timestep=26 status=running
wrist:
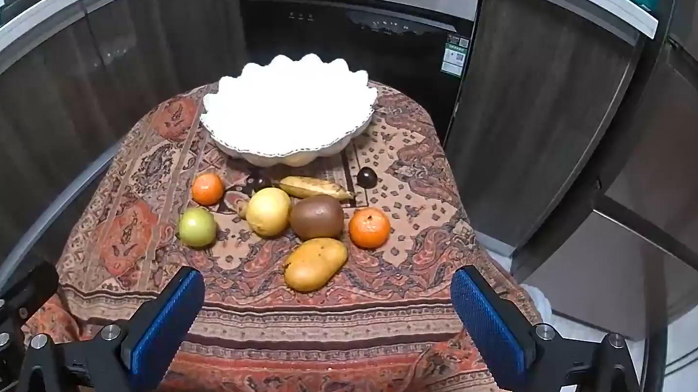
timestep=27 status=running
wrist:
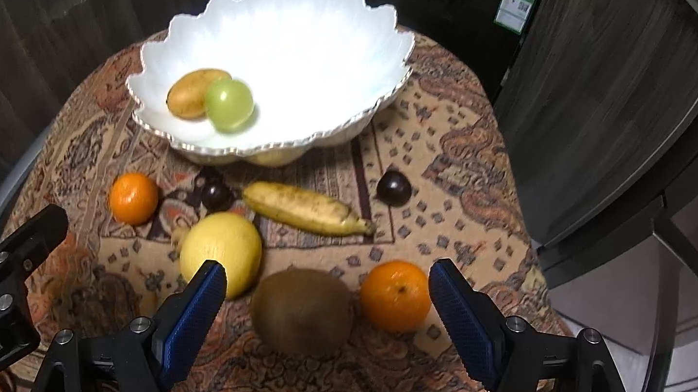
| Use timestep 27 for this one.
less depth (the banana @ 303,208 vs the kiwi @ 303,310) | kiwi |
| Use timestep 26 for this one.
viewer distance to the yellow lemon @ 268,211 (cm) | 33.4 |
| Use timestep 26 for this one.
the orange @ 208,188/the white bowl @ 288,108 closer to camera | orange |
